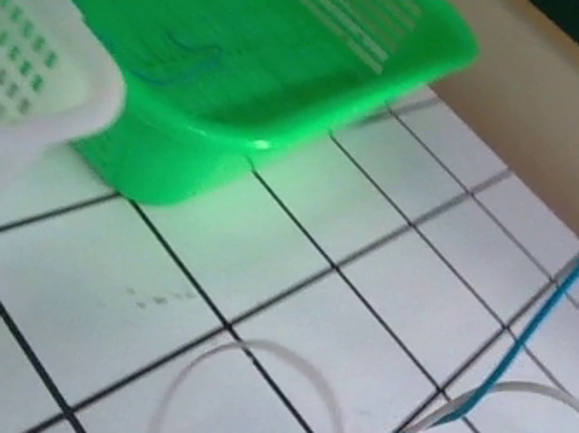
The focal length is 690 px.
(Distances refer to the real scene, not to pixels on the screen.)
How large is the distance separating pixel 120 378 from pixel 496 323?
28.2cm

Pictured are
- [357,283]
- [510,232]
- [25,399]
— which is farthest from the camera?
[510,232]

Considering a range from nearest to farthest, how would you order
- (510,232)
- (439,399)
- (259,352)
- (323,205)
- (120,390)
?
(120,390) < (259,352) < (439,399) < (323,205) < (510,232)

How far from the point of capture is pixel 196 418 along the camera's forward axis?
1.078 ft

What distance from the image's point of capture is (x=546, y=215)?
63.3 centimetres

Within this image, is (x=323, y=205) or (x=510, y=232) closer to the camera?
(x=323, y=205)

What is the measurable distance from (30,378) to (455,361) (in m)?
0.262

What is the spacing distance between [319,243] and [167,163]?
137 millimetres

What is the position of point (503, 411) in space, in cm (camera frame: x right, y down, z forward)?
(13.6, 12.3, 43.3)

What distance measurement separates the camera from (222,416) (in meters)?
0.336

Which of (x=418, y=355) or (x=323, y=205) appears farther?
(x=323, y=205)

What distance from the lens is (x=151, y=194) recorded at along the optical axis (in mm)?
386

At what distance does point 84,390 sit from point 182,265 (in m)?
0.096

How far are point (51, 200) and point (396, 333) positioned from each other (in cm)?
22.2

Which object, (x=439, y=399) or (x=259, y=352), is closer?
(x=259, y=352)

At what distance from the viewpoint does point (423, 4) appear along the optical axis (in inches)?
22.96

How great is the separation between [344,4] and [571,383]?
1.225 ft

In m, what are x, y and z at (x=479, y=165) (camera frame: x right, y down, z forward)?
(0.176, -0.048, 0.633)

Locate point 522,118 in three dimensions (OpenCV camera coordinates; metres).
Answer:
(0.244, -0.102, 0.710)

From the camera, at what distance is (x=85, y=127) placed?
0.269 metres

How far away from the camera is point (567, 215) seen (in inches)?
27.81

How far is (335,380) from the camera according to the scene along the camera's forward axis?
1.262 feet

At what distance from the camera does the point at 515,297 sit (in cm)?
52.4
